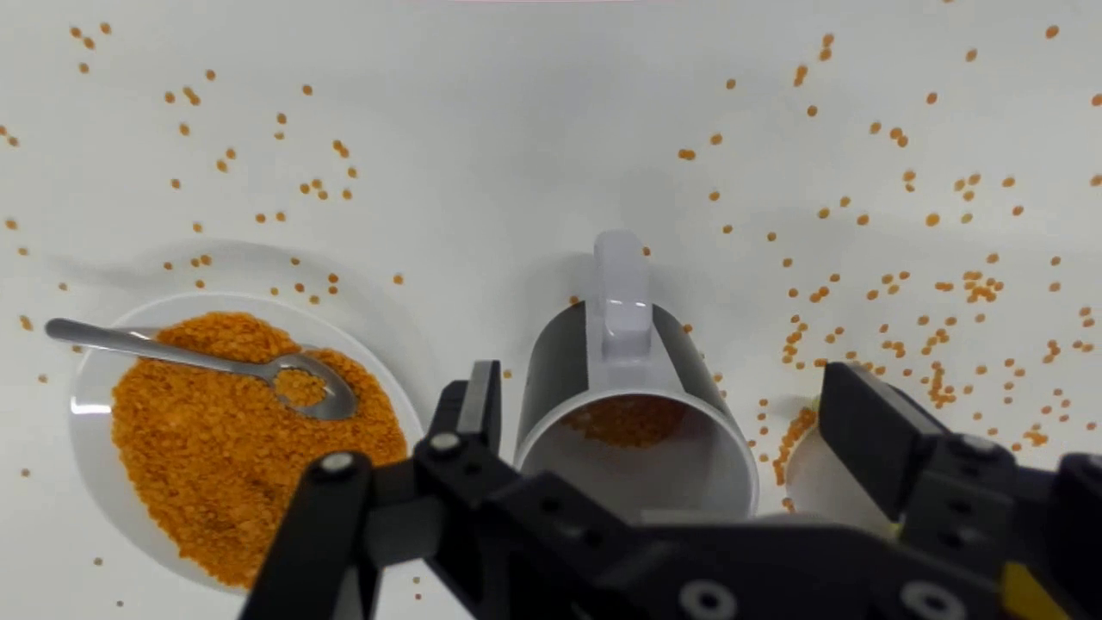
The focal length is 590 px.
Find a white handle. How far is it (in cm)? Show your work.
Location: (625, 311)
Endpoints: (597, 297), (648, 293)
Size in the image = √((648 − 597)² + (297 − 293)²) = 51 px
Real size ≈ 1.7 cm
Depth = focal length × real size / size in the image = 590 × 1.7 / 51 = 19.7 cm
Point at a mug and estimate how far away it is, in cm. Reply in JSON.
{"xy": [629, 429], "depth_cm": 30.0}
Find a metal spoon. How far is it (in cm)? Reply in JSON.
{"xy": [66, 330], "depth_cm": 27.5}
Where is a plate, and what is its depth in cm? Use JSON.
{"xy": [101, 368], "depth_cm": 29.7}
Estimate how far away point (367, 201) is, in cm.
27.4
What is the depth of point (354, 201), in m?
0.274
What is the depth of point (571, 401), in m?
0.199
